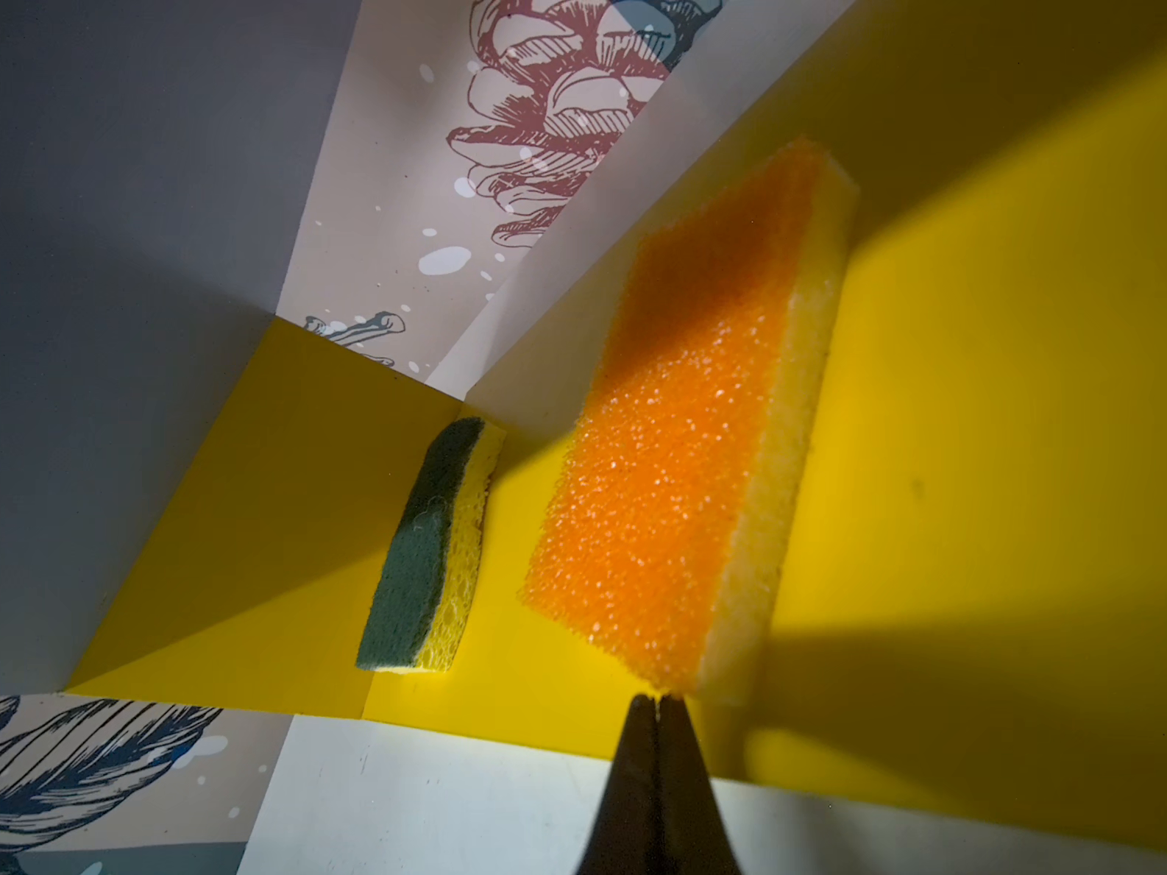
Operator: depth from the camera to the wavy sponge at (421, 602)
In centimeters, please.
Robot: Approximately 20.4 cm.
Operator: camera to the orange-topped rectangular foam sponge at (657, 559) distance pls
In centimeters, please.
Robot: 10.2 cm or so.
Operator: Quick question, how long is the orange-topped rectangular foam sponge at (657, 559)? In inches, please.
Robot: Roughly 4.5 in.
